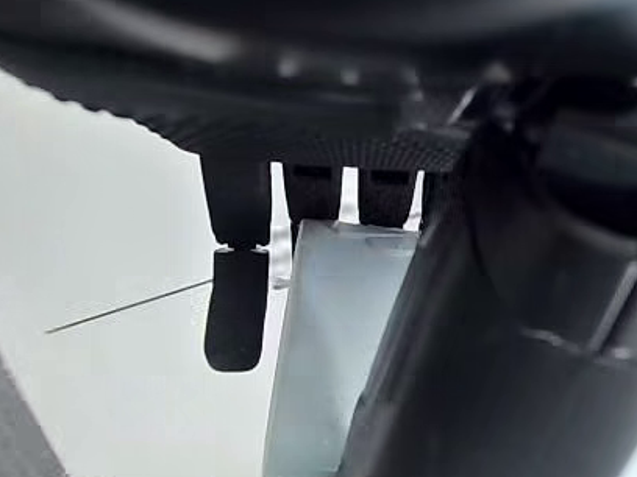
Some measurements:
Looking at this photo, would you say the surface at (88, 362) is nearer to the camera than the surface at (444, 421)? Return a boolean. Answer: false
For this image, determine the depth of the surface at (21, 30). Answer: 5.2 cm
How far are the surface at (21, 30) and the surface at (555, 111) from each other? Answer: 5.6 cm
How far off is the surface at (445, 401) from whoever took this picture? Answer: 5.8 cm
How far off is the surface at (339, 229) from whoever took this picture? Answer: 11.5 cm
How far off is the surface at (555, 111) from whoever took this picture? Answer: 5.0 cm
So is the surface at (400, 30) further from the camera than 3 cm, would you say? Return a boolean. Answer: true
